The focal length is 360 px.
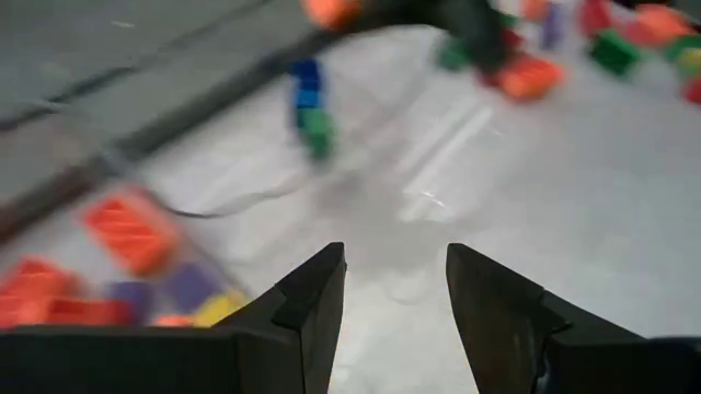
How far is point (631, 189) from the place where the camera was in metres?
0.36

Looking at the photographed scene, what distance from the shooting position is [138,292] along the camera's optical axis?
0.25 metres

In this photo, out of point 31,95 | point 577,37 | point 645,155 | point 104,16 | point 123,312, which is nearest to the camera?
point 123,312

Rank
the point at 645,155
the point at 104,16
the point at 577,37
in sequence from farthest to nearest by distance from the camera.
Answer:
the point at 577,37 > the point at 104,16 > the point at 645,155

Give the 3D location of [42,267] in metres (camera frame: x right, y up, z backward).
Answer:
(-0.212, -0.046, -0.239)

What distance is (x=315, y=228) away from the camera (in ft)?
1.01

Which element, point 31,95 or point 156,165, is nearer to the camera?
point 156,165

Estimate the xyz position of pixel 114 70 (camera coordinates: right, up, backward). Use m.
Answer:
(-0.255, 0.139, -0.375)

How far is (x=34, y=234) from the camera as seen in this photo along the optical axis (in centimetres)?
27.9

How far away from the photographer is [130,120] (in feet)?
1.08

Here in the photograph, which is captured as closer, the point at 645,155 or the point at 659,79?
the point at 645,155

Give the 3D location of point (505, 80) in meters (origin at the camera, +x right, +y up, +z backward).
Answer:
(0.178, 0.141, -0.413)

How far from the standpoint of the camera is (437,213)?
32.5cm

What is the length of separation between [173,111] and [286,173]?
0.409 ft

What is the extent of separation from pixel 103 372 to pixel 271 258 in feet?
0.85

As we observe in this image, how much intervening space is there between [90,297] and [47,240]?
65mm

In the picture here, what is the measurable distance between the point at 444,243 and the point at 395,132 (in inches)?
5.06

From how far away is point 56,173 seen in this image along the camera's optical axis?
0.29 m

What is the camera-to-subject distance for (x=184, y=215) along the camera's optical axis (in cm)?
30.1

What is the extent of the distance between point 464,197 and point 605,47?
0.31m

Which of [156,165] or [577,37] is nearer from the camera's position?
[156,165]

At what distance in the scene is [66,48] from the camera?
1.280ft

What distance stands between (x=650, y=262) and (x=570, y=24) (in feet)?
1.18
